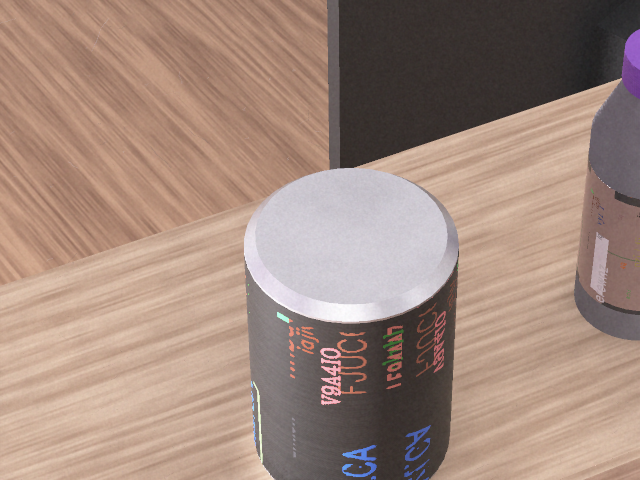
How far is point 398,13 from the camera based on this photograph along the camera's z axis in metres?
1.159

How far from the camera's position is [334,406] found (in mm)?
733

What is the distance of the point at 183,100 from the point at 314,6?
0.529ft

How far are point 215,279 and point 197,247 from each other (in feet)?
0.066

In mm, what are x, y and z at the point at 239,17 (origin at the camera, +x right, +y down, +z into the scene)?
(-69, -191, 1811)

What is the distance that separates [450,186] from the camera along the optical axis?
0.898 meters

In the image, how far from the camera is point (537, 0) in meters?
1.283

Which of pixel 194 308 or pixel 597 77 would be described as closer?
pixel 194 308

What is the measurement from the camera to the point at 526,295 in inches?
33.59

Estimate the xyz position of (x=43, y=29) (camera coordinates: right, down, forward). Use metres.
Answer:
(-0.236, -0.180, 1.803)

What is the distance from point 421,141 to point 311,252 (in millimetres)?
540

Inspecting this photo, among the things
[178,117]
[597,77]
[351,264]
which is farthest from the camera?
[178,117]

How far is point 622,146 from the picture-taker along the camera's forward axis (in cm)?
77.3

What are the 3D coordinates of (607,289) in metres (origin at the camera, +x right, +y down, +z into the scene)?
(0.112, 0.019, 0.821)

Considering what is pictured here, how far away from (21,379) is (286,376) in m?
0.140

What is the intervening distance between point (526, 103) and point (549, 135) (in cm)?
42.2

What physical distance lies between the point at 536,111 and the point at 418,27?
0.263 m

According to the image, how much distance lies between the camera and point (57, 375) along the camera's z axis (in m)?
0.826

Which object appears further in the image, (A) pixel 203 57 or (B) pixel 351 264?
(A) pixel 203 57

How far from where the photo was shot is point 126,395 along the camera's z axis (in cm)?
81.9

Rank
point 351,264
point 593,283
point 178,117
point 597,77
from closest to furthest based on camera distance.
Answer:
1. point 351,264
2. point 593,283
3. point 597,77
4. point 178,117

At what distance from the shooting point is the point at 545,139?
3.013ft
